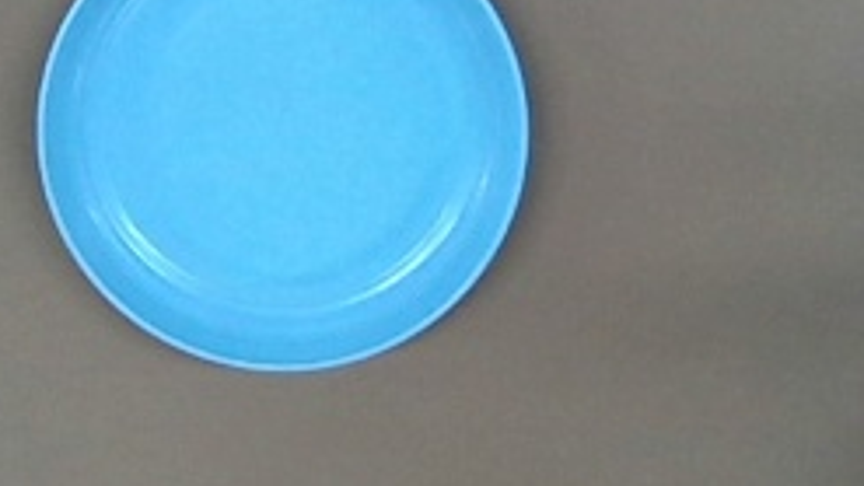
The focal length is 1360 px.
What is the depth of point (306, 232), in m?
0.567
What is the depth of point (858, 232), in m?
0.575
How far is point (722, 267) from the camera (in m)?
0.578
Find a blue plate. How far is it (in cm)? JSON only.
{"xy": [281, 134], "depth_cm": 56.0}
